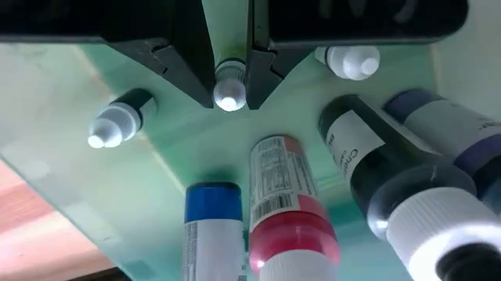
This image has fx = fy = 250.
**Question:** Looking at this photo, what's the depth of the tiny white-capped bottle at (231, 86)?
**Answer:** Approx. 9.5 cm

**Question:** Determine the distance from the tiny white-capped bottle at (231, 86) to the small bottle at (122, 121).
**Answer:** Approx. 5.6 cm

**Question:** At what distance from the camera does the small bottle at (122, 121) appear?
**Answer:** Approx. 11.5 cm

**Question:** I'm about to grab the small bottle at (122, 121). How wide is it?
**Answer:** Approx. 1.8 cm

